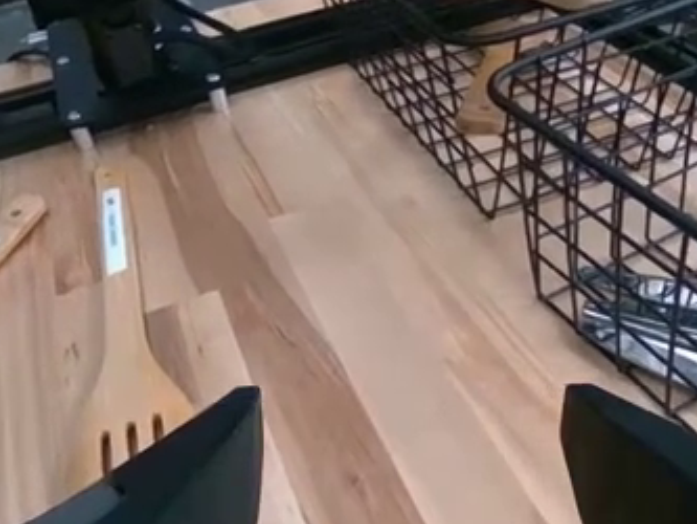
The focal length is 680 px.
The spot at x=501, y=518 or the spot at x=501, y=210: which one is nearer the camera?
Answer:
The spot at x=501, y=518
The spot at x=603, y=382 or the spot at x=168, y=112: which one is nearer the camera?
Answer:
The spot at x=603, y=382
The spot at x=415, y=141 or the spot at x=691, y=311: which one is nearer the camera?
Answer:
The spot at x=691, y=311
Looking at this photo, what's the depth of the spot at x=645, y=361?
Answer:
Approximately 30.7cm
